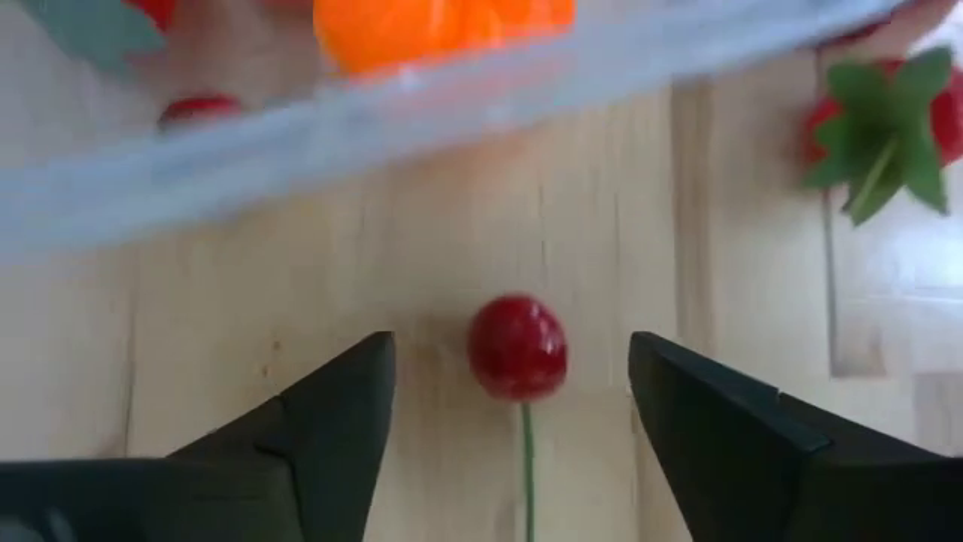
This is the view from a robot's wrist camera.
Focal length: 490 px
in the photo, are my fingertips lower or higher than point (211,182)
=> The fingertips are lower in the photo.
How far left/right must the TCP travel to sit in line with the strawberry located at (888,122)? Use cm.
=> Roughly 8 cm right.
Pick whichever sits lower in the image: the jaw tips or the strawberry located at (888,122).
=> The jaw tips are lower in the image.
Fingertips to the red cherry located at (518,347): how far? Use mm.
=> Estimated at 7 mm.
